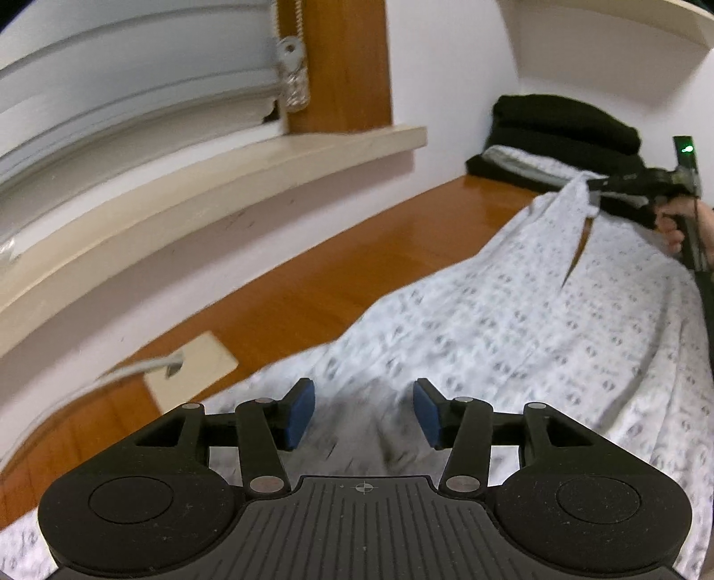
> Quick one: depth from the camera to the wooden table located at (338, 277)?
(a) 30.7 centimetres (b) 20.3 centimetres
(a) 30.7 centimetres
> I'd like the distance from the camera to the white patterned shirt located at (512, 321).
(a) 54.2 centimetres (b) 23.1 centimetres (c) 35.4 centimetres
(b) 23.1 centimetres
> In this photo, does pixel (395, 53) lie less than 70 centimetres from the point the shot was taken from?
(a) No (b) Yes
(b) Yes
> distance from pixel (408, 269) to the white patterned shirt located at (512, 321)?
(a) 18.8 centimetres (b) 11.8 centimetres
(b) 11.8 centimetres
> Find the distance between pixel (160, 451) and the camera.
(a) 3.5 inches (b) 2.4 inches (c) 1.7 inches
(b) 2.4 inches
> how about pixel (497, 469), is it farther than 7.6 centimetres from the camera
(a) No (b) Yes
(b) Yes
